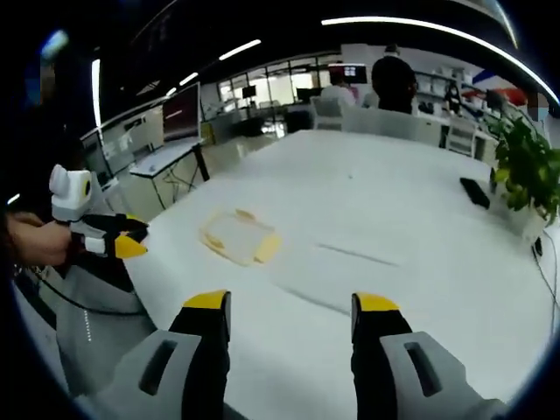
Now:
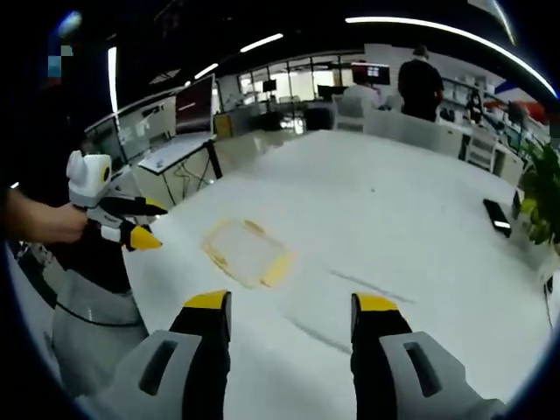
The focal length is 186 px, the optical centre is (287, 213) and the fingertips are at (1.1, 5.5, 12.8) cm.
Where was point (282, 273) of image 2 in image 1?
[273, 251]
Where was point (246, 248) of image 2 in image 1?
[239, 233]
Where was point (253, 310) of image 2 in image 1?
[250, 284]
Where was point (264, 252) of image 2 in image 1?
[256, 235]
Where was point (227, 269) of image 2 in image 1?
[224, 251]
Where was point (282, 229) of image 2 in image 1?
[270, 215]
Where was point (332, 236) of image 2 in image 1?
[317, 217]
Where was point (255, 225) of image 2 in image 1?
[246, 213]
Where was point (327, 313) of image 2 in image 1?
[319, 279]
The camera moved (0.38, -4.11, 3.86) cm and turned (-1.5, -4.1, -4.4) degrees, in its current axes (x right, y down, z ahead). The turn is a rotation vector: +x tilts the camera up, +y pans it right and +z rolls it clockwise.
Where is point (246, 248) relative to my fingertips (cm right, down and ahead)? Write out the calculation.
Same point in image 1: (239, 233)
Lens distortion: small
With the camera's turn undone = (239, 233) rotated by (1.5, 4.1, 4.4) degrees = (252, 225)
Disparity in y = 225 − 248 = -23 px
Pixels from centre = 225 − 213 = 12 px
Depth = (focal length × move down − pixels from centre × move ahead) ÷ disparity = (186 × (-4.11) − 12 × 3.86) ÷ (-23) = (-764.46 − 46.32) ÷ (-23) = -810.78 ÷ (-23) = 35.3 cm
Right of the camera ≈ -8.0 cm
Down from the camera ≈ 6.8 cm
Offset = (right, down, depth) − fingertips = (-8.0, 6.8, 35.3) − (1.1, 5.5, 12.8) = (-9.1, 1.3, 22.5) cm
Would the fingertips close on that exact spot? no
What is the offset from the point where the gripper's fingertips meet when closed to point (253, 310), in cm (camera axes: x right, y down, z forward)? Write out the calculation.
Same point in image 1: (250, 284)
Lens distortion: too large to triangulate
Depth ≈ 24.7 cm
Right of the camera ≈ -5.1 cm
Down from the camera ≈ 14.5 cm
Offset = (right, down, depth) − fingertips = (-5.1, 14.5, 24.7) − (1.1, 5.5, 12.8) = (-6.2, 9.0, 11.9) cm
Would the fingertips close on that exact spot? no
